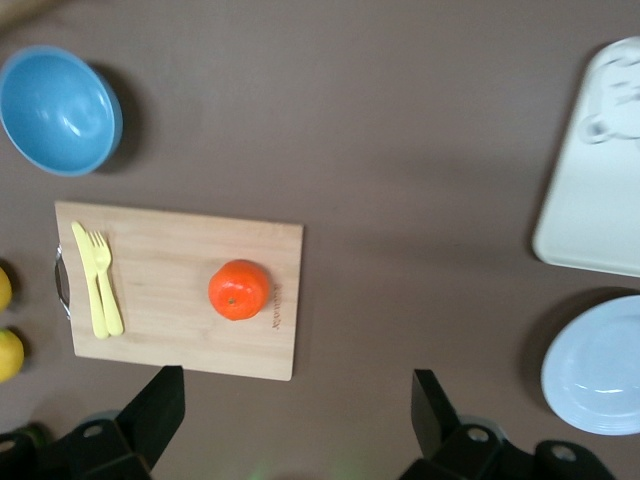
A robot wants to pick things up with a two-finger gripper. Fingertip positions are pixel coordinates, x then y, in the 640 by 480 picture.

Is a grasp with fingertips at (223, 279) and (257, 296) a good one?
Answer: No

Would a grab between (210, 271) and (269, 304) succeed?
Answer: Yes

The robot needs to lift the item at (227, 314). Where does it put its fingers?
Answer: [[209, 270], [270, 305]]

